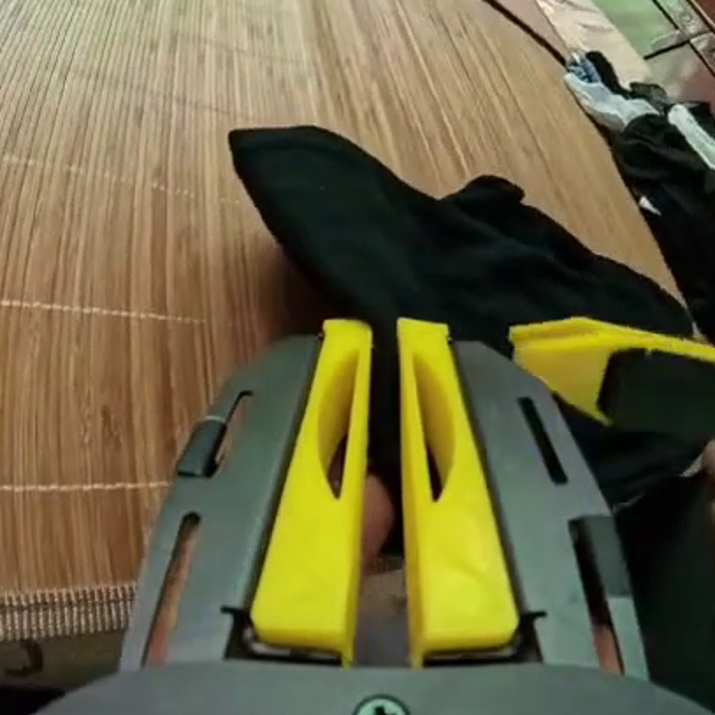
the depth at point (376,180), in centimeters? I'd estimate 30.2cm.
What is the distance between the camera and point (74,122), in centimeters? I'd estimate 23.4cm.
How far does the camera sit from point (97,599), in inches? Point (97,599) sits about 6.5in away.
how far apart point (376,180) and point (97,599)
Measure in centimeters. roughly 27.2cm
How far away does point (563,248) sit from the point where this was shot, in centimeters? That's 45.2cm.
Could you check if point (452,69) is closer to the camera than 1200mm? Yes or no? Yes
